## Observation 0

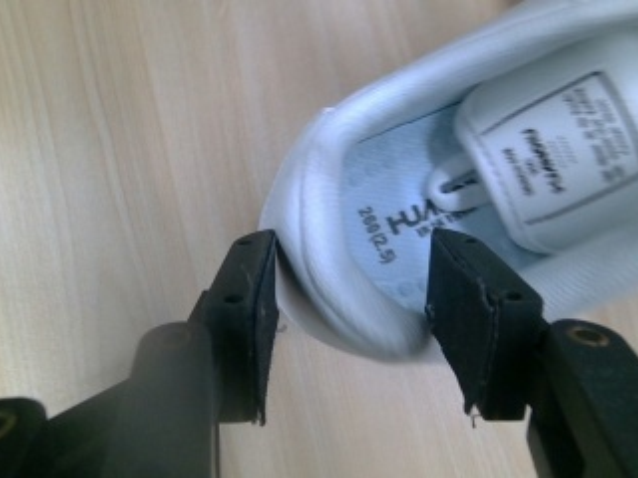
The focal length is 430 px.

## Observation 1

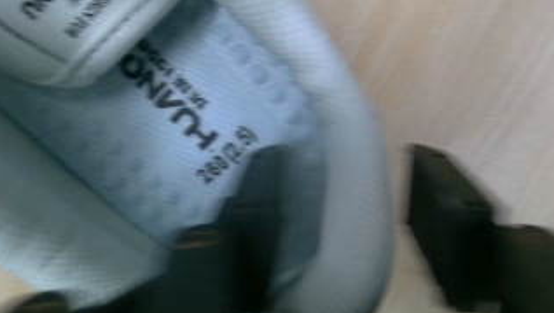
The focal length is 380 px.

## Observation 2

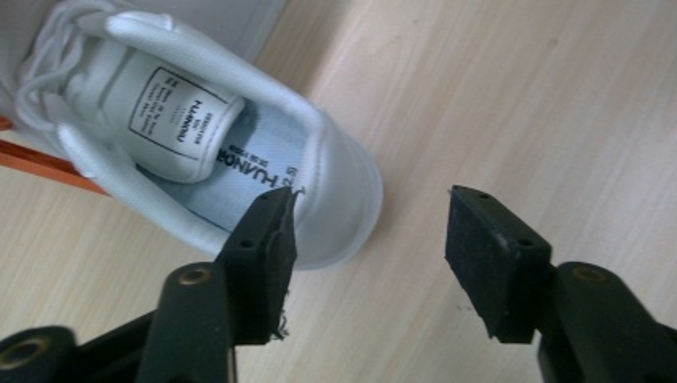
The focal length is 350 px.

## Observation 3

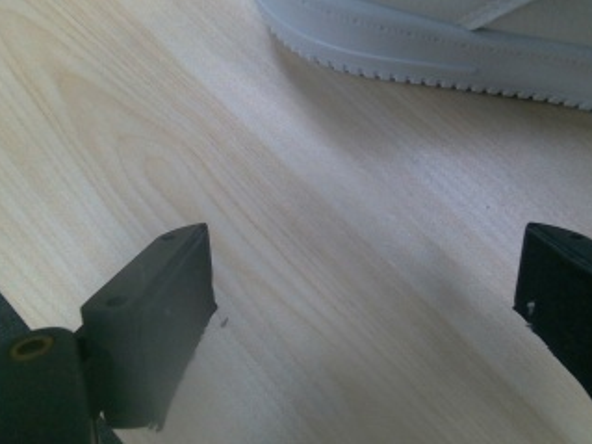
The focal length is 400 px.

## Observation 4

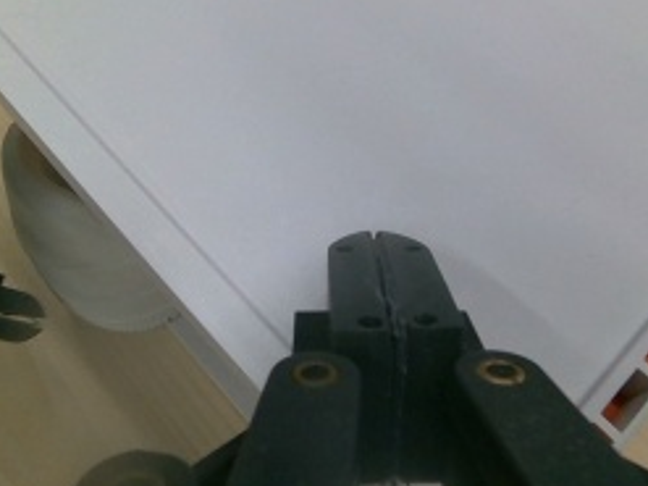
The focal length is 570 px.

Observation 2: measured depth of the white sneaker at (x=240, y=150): 180 millimetres.
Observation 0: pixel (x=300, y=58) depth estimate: 195 millimetres.
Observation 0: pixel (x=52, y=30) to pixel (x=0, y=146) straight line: 54 millimetres.
